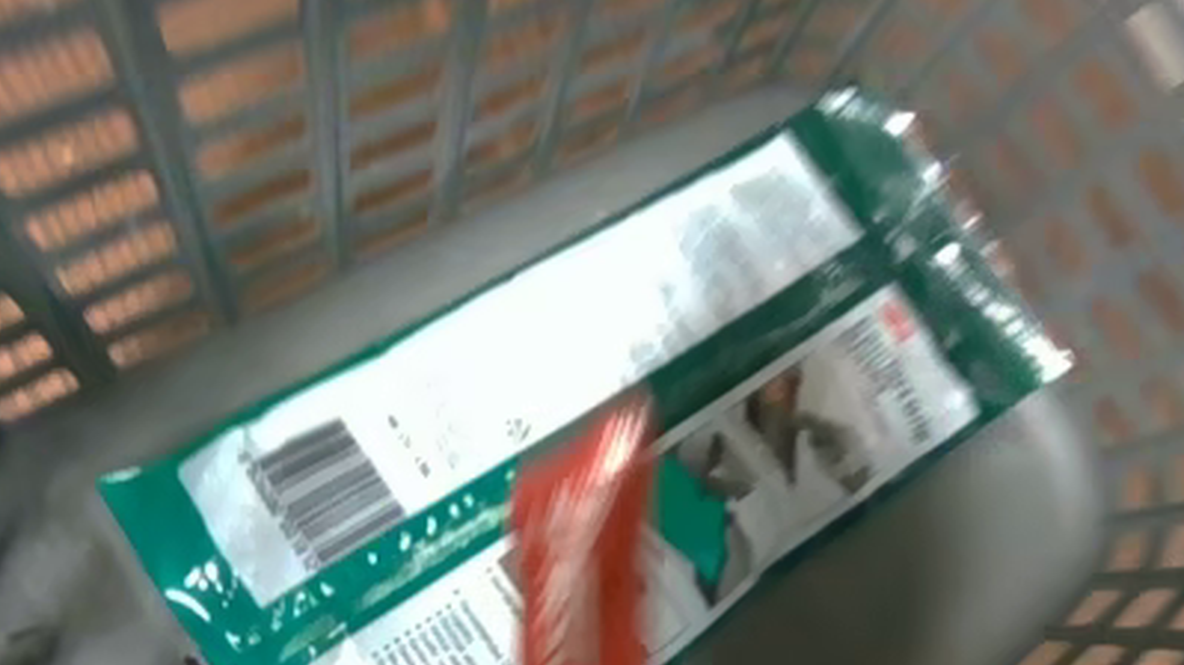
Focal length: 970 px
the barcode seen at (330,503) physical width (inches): 1.2
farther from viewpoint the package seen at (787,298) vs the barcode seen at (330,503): package
